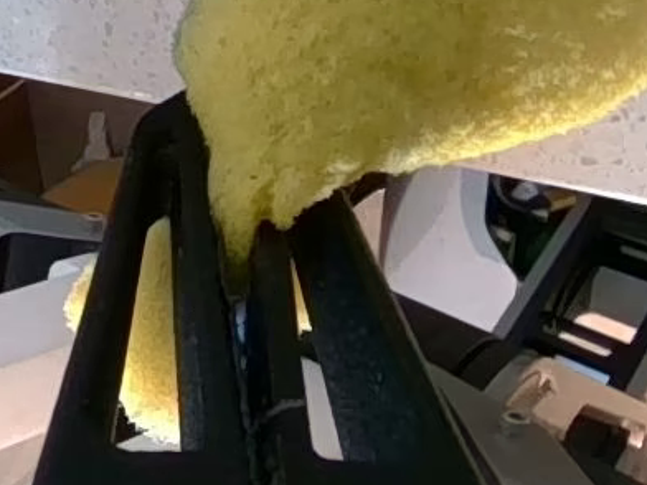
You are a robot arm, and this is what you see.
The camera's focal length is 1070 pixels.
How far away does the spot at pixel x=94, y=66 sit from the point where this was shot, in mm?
Approximately 381 millimetres
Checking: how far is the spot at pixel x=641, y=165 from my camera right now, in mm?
Approximately 277 millimetres
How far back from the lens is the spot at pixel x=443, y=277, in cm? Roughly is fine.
Approximately 123 centimetres
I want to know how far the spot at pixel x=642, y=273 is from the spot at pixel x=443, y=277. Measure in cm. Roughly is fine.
Approximately 26 centimetres
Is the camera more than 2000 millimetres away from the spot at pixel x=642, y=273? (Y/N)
N
